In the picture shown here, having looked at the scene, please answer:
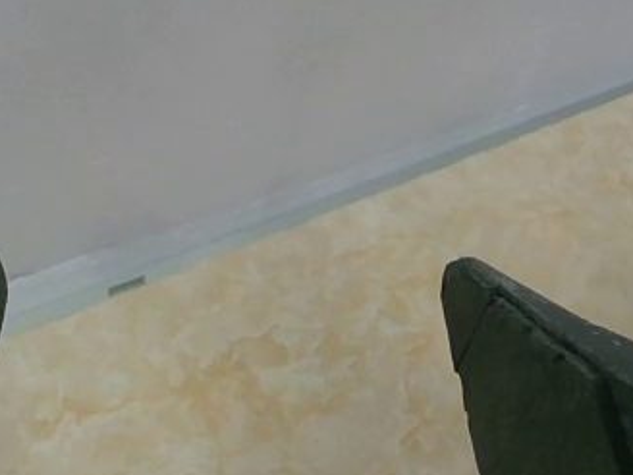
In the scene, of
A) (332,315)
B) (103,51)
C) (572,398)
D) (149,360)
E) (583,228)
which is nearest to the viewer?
(572,398)

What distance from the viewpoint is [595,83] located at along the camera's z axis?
0.741m

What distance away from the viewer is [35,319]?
0.474 metres

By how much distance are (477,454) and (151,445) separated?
1.106 ft

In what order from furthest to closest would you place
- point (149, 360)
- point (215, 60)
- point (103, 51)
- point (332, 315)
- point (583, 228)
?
point (583, 228) > point (332, 315) > point (149, 360) > point (215, 60) > point (103, 51)

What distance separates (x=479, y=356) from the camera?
0.447 feet

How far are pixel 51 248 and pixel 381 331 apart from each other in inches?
8.91

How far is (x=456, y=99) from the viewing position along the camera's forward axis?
0.629 metres

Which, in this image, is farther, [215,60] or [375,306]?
[375,306]

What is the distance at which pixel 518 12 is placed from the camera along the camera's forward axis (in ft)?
1.921

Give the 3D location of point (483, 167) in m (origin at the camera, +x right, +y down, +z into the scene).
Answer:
(0.136, -0.059, 0.643)

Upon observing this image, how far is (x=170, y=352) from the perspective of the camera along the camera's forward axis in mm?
480

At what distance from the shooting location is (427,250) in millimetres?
574

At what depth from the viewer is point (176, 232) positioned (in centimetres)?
53.5

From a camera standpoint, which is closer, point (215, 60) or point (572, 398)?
point (572, 398)

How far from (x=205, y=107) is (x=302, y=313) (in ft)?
0.507

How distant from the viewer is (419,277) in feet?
1.827

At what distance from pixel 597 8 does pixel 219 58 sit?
368 millimetres

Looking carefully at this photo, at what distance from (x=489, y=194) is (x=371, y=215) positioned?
0.345 feet

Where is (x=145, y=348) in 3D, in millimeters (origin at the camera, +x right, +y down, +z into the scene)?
(-110, 71, 478)

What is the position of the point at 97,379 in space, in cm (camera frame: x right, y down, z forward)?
(-13.5, 8.7, 45.8)

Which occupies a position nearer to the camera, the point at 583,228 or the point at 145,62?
the point at 145,62

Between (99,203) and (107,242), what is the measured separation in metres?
0.042
